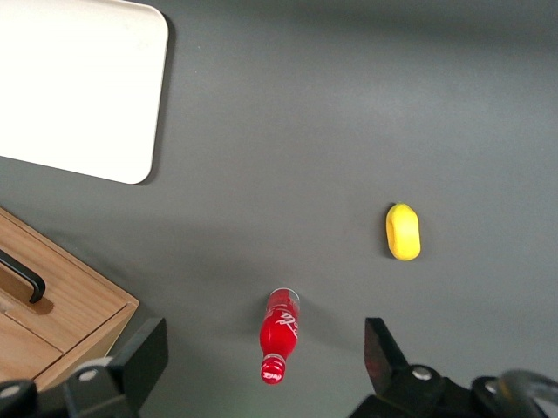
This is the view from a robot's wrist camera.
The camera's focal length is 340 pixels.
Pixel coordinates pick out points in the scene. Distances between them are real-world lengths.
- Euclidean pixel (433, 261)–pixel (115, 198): 52 cm
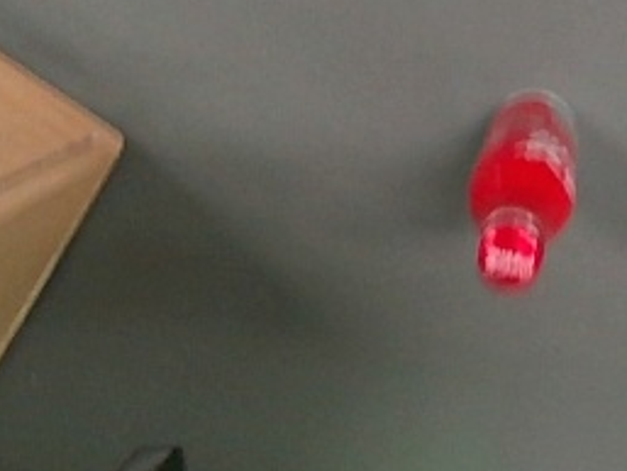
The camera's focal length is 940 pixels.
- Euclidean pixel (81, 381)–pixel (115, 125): 18 cm
